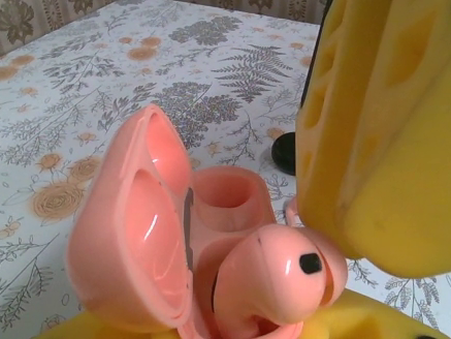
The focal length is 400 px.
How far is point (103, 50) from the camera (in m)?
0.568
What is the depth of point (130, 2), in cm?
72.8
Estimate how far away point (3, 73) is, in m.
0.512
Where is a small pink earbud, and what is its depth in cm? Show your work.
Pixel: (271, 280)
Edges: (251, 233), (281, 325)
Span in the image = sqrt((281 - 251)**2 + (325 - 233)**2) = 97 px
Real span ~ 1.4 cm
Distance = focal length * real span / span in the image = 400 * 1.4 / 97 = 5.8 cm
